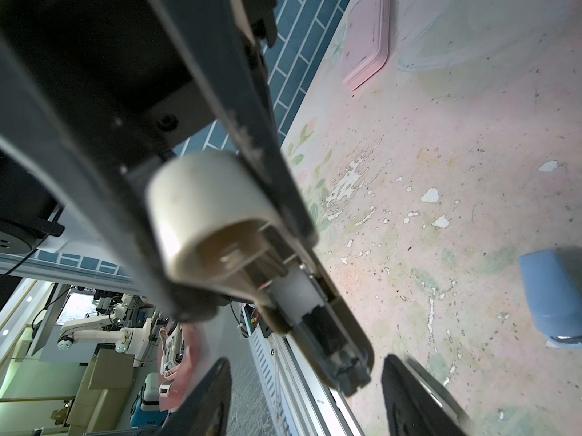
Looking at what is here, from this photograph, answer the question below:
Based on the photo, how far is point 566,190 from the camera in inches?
7.51

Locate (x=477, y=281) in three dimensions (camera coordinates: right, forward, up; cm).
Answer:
(17.4, 21.9, -5.5)

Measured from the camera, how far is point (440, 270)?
24.9cm

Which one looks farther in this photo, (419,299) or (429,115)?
(429,115)

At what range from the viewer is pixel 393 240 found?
307 millimetres

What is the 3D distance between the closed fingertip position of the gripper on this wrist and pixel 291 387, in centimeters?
33.1

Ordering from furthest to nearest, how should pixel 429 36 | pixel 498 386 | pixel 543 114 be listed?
pixel 429 36
pixel 543 114
pixel 498 386

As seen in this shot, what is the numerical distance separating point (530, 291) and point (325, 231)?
283mm

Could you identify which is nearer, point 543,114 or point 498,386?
point 498,386

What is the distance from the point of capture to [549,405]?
6.27 inches

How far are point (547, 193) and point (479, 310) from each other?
110 mm

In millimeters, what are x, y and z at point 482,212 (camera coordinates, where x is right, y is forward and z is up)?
(190, 235, 5)

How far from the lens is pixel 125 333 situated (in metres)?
1.213

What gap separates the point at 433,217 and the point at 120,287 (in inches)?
32.50

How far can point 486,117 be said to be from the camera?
262 millimetres

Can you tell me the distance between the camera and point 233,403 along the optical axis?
47.9 centimetres

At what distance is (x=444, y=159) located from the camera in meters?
0.286

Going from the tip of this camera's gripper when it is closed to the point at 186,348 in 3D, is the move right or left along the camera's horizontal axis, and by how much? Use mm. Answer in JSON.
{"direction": "left", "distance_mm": 300}

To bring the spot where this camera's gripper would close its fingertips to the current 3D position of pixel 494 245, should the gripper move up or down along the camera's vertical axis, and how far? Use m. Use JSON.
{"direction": "up", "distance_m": 0.031}

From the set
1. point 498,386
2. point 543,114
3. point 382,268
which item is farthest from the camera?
point 382,268

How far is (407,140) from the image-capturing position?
0.341 meters

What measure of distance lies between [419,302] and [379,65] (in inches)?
14.94

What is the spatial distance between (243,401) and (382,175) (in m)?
0.451

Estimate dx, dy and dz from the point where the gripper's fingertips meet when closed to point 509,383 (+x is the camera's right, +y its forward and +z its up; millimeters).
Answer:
(168, 87, -67)

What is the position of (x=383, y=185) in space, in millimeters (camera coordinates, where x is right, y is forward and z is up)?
(134, 349, 43)

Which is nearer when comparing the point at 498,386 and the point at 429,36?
the point at 498,386

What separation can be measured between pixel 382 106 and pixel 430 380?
366mm
